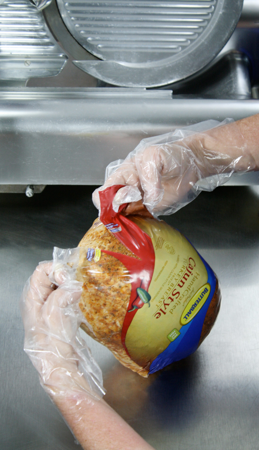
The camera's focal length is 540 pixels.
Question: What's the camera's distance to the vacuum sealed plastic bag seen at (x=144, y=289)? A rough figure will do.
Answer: About 71 cm

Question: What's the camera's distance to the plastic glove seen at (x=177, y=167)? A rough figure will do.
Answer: About 80 cm

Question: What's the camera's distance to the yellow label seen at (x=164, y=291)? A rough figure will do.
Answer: About 72 cm

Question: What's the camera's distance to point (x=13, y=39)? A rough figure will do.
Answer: About 99 cm

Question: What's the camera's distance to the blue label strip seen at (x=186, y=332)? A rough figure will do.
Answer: About 74 cm

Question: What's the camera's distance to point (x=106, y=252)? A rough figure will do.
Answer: About 73 cm

